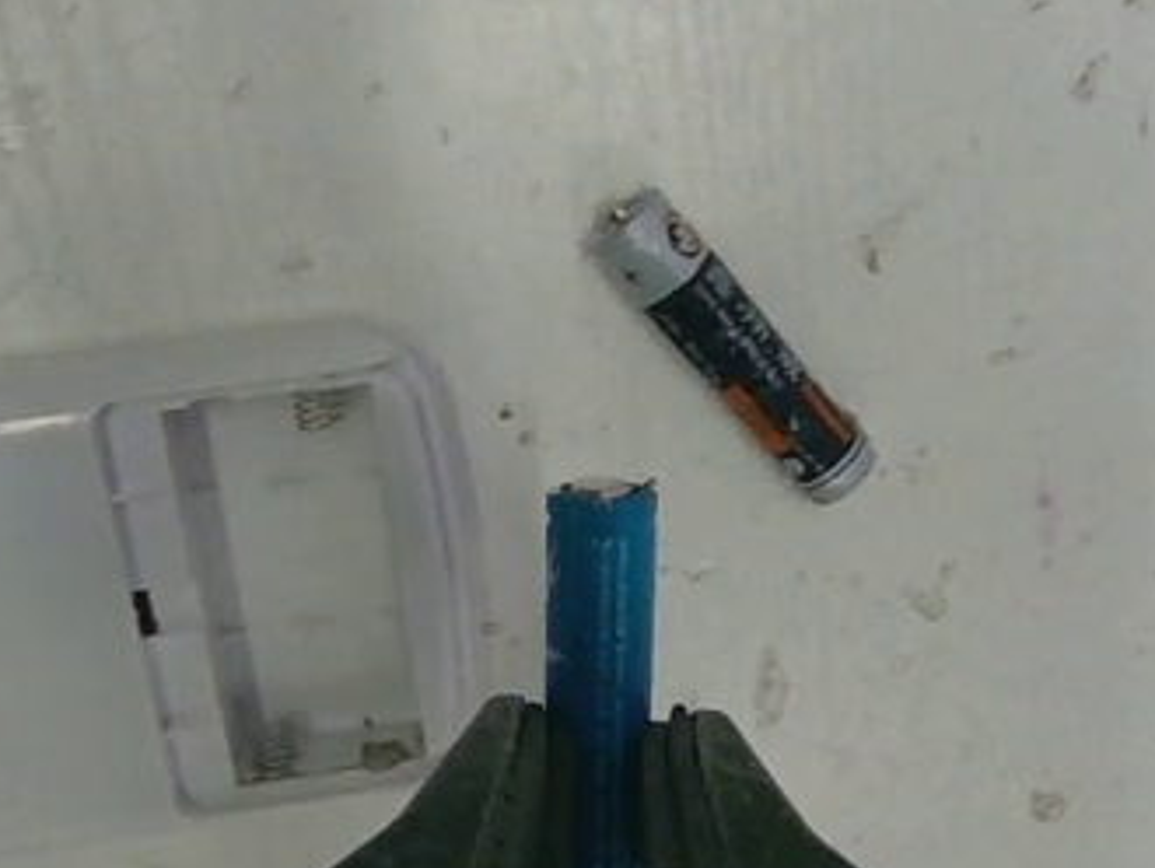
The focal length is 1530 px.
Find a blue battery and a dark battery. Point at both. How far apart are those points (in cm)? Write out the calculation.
Blue battery: pixel (596, 684), depth ≈ 13.8 cm
Dark battery: pixel (649, 246), depth ≈ 16.6 cm
Difference across the image ≈ 4.5 cm
Depth difference = 16.6 − 13.8 = 2.8 cm
Distance = √(difference across the image² + depth difference²) = √(4.5² + 2.8²) = 5.3 cm
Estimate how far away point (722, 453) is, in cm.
18.5
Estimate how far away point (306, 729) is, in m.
0.179
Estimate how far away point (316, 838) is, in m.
0.195
